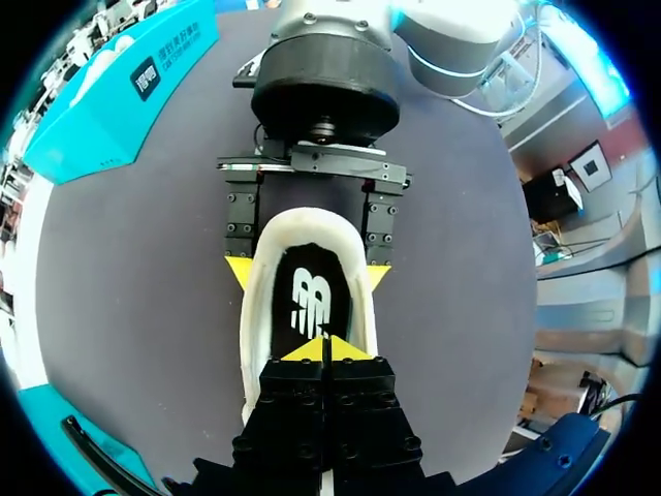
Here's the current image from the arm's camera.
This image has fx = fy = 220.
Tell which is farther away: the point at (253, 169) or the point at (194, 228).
point at (194, 228)
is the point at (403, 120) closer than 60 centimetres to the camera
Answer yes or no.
Yes.
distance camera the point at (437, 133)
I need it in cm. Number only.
26.4
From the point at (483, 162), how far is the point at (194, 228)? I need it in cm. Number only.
42.0
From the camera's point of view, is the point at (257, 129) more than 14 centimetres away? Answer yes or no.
Yes.
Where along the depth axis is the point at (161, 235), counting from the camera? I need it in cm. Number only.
18.0
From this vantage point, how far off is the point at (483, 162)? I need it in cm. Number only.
27.2
